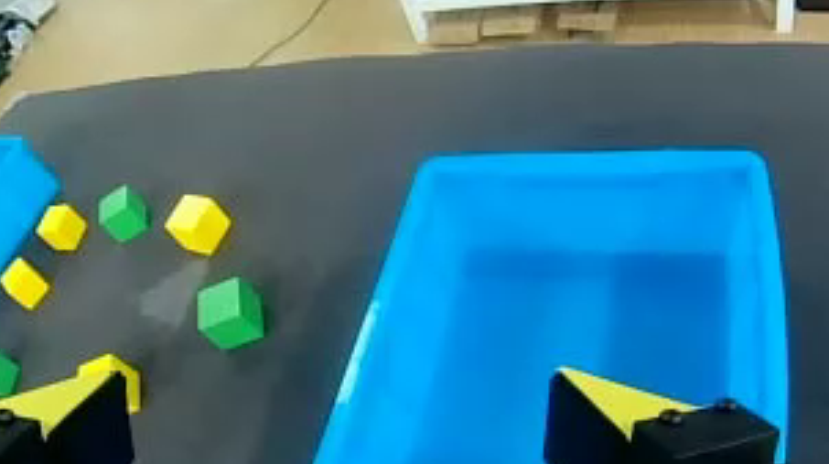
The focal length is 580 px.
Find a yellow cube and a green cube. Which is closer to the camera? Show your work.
Yellow cube: pixel (196, 223), depth ≈ 40.6 cm
Green cube: pixel (234, 319), depth ≈ 33.3 cm
Compare the depths: 33.3 < 40.6
Closer to the camera: green cube
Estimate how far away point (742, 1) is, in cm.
132.6
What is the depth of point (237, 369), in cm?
34.1
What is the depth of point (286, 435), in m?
0.30
